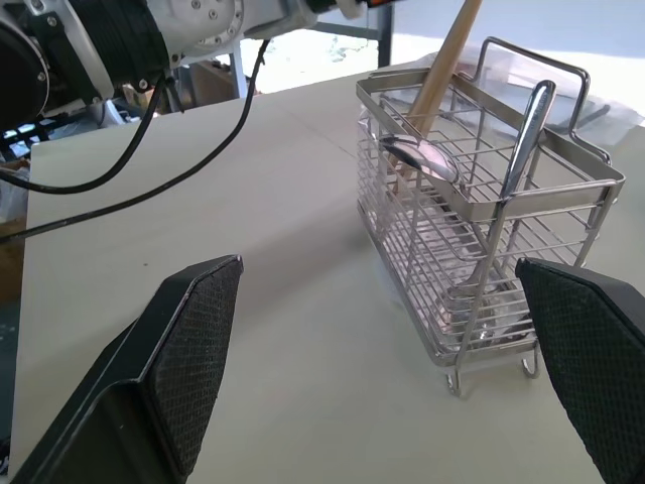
The metal spoon near 423,155 appears at a camera distance of 7.9 in.
From the surface at 115,71 to the metal spoon near 423,155 it is 7.7 in.
Of the pair the surface at 419,313 and the surface at 91,81, the one farther out is the surface at 419,313.
The picture puts the surface at 585,390 at a depth of 2.9 in.
The real-world distance between the surface at 419,313 and the surface at 585,390 is approximately 9.2 in.
